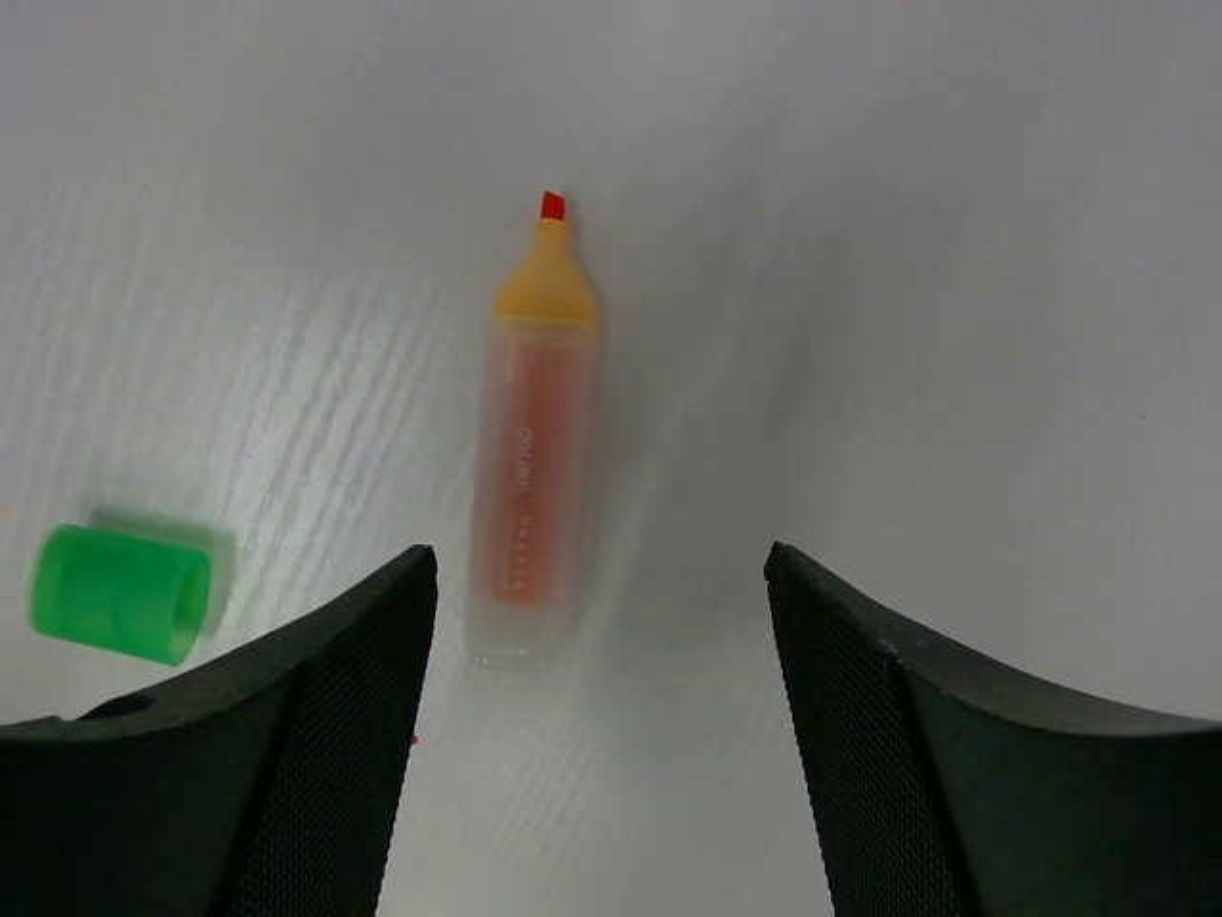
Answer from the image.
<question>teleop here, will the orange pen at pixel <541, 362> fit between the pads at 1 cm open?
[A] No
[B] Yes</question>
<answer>[A] No</answer>
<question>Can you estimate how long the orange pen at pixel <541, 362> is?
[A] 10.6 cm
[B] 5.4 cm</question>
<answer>[A] 10.6 cm</answer>
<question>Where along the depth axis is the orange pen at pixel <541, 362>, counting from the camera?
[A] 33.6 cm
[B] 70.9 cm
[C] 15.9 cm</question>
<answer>[C] 15.9 cm</answer>
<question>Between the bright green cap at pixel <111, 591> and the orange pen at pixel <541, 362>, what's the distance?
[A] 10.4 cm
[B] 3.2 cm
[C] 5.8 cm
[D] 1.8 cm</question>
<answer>[A] 10.4 cm</answer>
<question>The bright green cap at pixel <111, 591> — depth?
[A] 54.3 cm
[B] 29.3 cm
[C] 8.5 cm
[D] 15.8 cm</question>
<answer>[D] 15.8 cm</answer>
